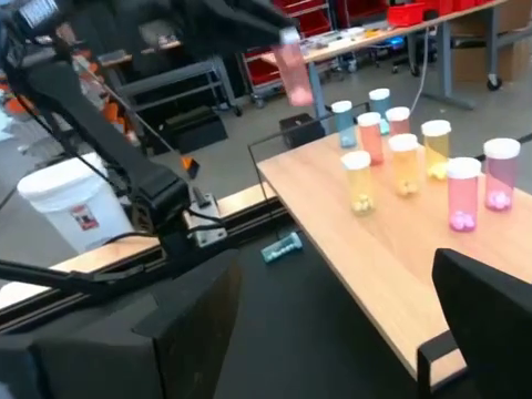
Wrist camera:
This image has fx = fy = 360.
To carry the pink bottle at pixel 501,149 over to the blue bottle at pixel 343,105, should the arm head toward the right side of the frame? no
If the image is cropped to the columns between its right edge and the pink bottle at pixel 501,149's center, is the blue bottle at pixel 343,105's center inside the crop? no
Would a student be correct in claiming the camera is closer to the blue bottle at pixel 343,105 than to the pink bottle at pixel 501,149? no
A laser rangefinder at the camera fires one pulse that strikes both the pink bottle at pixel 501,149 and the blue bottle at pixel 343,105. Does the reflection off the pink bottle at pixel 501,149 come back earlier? yes
